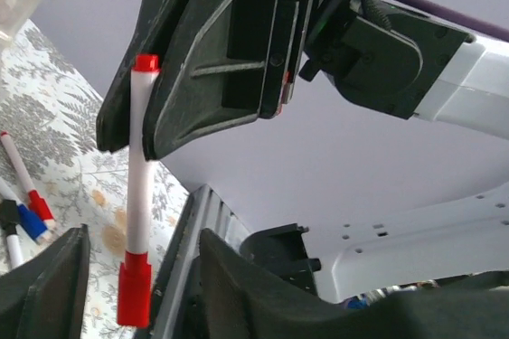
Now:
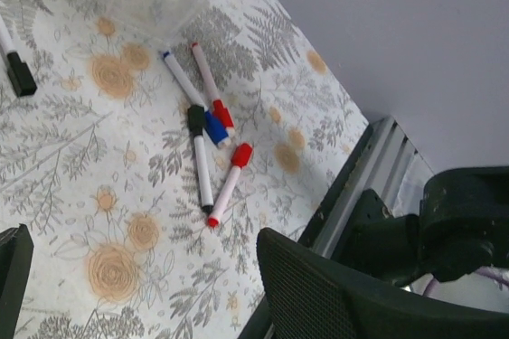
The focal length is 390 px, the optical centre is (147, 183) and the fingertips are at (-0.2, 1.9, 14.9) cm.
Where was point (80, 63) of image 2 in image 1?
out of view
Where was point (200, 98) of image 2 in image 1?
[11, 192]
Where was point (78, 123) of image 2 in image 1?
out of view
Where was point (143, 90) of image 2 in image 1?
out of view
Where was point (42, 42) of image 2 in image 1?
out of view
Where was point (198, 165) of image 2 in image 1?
[14, 267]
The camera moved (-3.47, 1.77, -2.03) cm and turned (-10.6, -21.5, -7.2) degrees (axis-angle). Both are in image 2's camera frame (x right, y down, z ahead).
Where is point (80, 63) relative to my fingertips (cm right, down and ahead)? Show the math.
Match in image 1: out of view, so can't triangulate
Estimated depth: about 33.1 cm
Right of the camera = (x - centre x) * depth / focal length = (80 - 147) * 33.1 / 390 = -5.7 cm
Down from the camera = (y - centre y) * depth / focal length = (63 - 183) * 33.1 / 390 = -10.2 cm
From the fingertips = (right, down, depth) - fingertips = (-5.7, -10.2, 33.1) - (-0.2, 1.9, 14.9) = (-5.5, -12.1, 18.2) cm
Between the fingers? no
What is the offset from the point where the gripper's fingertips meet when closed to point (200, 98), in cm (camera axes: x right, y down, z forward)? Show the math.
Match in image 1: (11, 192)
Lens distortion: small
Without the rotation = (11, 192) rotated by (10.6, 21.5, 7.2) degrees = (166, 113)
Parallax in x = 166 - 200 = -34 px
Pixels from centre = 166 - 147 = 19 px
Depth = (focal length * move right - pixels from centre * move ahead) / parallax = (390 * (-3.47) - 19 * (-2.03)) / (-34) = (-1353.3 - (-38.57)) / (-34) = -1314.73 / (-34) = 38.7 cm
Right of the camera = (x - centre x) * depth / focal length = (200 - 147) * 38.7 / 390 = 5.3 cm
Down from the camera = (y - centre y) * depth / focal length = (98 - 183) * 38.7 / 390 = -8.4 cm
From the fingertips = (right, down, depth) - fingertips = (5.3, -8.4, 38.7) - (-0.2, 1.9, 14.9) = (5.5, -10.3, 23.8) cm
Between the fingers? no
